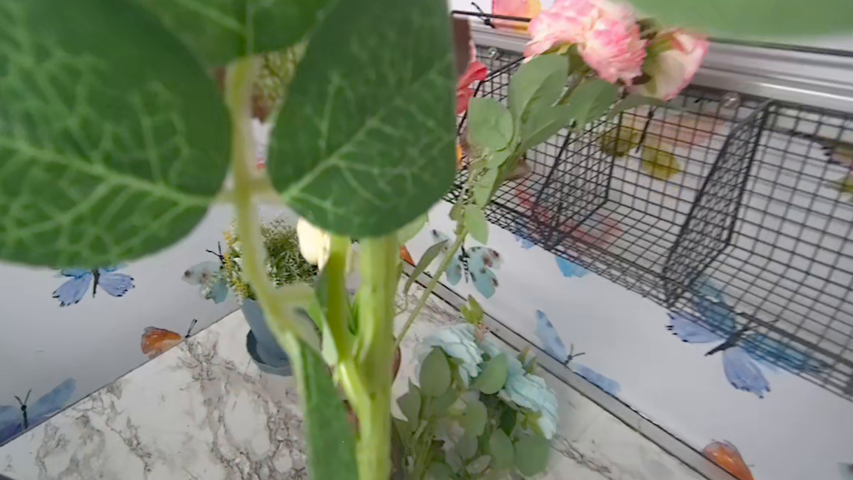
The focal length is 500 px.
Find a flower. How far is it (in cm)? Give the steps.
Pixel: (588, 22)
Opposite edges: (533, 18), (645, 49)
Size in pixels = √((645 − 533)² + (49 − 18)²) = 116 px
Actual size ≈ 7.1 cm
Distance from the camera = focal length × actual size / size in pixels = 500 × 7.1 / 116 = 30.6 cm
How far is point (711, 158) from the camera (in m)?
0.460
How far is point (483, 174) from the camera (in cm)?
37.9
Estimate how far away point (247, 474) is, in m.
0.613
